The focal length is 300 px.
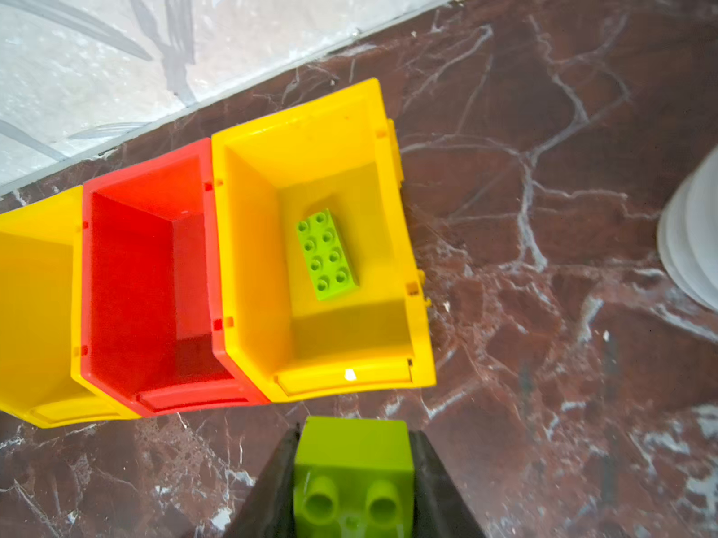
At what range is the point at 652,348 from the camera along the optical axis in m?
0.202

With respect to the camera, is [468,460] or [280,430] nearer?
[468,460]

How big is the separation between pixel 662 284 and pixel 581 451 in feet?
0.378

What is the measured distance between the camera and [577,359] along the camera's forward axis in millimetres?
211

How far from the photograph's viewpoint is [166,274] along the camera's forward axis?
0.283 metres

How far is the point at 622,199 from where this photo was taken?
8.55 inches

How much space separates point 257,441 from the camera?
0.254m

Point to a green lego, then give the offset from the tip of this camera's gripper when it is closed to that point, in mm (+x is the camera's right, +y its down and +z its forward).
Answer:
(351, 470), offset (1, -5, -20)

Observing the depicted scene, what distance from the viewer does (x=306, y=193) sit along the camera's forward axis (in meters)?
0.268

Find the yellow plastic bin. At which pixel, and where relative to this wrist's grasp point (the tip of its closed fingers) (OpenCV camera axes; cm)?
[251,232], offset (-7.5, -7.5, 11.8)

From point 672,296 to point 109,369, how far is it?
0.393 metres

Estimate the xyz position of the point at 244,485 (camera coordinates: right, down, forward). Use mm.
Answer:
(-97, 170, 252)

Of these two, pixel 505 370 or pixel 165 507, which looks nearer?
pixel 505 370

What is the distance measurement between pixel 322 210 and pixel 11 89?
0.335m

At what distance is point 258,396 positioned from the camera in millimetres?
215

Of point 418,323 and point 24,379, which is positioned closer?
point 418,323

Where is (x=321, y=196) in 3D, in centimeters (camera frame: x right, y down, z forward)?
(-3.4, -5.9, 26.4)

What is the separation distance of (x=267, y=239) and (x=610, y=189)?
0.251 m

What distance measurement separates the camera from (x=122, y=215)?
9.84 inches
